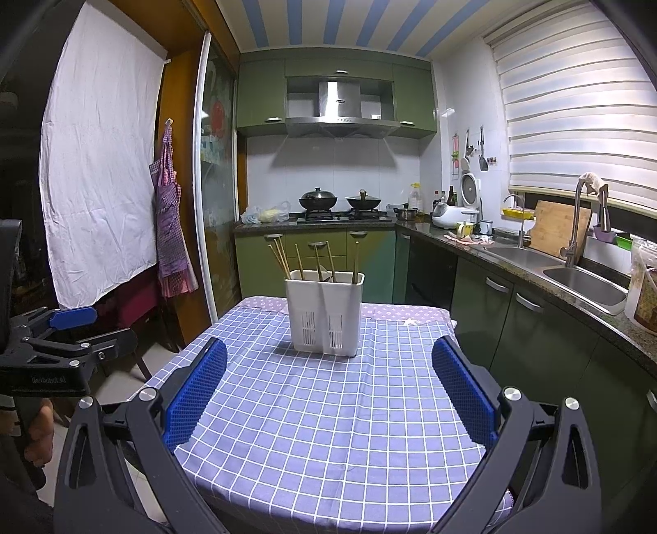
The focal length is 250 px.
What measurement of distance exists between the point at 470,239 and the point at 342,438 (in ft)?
3.851

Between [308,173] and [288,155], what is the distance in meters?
0.256

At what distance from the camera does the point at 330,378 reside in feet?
1.396

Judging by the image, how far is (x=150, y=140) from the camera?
1073 mm

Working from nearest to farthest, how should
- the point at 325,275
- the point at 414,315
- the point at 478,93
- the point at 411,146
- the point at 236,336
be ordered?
the point at 325,275 < the point at 236,336 < the point at 414,315 < the point at 478,93 < the point at 411,146

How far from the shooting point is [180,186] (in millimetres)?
1231

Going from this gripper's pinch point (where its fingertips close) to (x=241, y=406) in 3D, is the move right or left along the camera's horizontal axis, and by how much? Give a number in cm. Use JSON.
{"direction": "left", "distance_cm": 13.9}

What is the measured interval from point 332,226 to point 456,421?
171.0 cm

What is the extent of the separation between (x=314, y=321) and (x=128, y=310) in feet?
4.178

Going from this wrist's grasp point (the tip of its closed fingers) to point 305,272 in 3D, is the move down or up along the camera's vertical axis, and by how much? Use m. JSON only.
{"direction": "up", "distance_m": 0.033}

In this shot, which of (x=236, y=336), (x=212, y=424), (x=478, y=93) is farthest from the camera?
(x=478, y=93)

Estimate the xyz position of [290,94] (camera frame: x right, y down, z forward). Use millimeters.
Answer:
(-354, -1742, 2033)

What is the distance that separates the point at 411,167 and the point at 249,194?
1637 millimetres

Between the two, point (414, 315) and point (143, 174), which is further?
point (143, 174)

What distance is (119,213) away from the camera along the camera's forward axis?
893 millimetres

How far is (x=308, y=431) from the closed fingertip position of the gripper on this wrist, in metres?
0.266

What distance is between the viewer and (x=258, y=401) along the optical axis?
0.365 meters

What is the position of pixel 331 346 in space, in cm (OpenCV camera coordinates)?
(1.0, 14.8, 48.6)

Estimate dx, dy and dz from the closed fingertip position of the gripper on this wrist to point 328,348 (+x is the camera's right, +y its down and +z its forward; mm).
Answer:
(3, 119, 362)

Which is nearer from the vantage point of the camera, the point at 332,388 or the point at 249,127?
the point at 332,388

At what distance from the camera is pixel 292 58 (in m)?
1.580

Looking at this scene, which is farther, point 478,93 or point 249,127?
point 249,127

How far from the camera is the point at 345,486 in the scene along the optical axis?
8.67 inches

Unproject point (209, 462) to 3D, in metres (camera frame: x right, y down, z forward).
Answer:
(-0.156, 0.255, 0.238)

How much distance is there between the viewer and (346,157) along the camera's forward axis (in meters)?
2.252

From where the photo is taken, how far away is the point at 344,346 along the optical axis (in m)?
0.481

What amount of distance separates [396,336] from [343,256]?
4.787 ft
